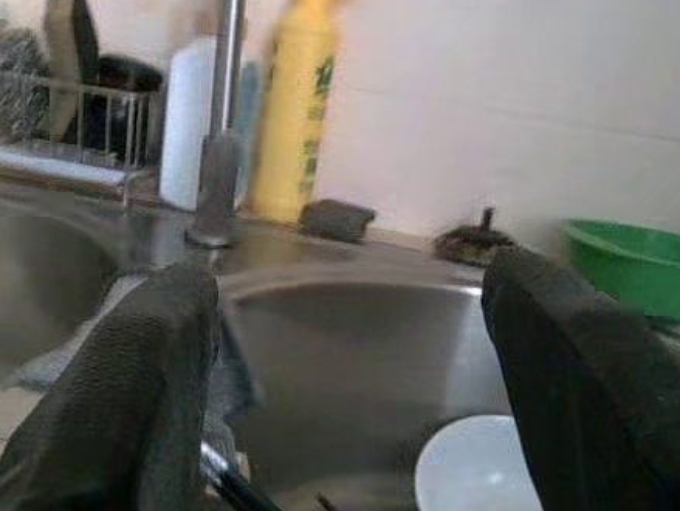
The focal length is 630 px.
larger camera distance the white dishes @ (x=484, y=496) or the point at (x=22, y=0): point at (x=22, y=0)
the point at (x=70, y=271) camera distance (millimeters): 439
point-to-point distance the point at (x=200, y=214)–the white dishes @ (x=484, y=496) (millimeters): 274
distance between the point at (x=553, y=298) and the point at (x=70, y=271) (millimeters): 419
the point at (x=70, y=48) z-depth (millimeters): 444
measured distance the point at (x=607, y=93) to the point at (x=137, y=329) (millimeters): 526
farther from lens, the point at (x=607, y=93) or the point at (x=553, y=298): point at (x=607, y=93)
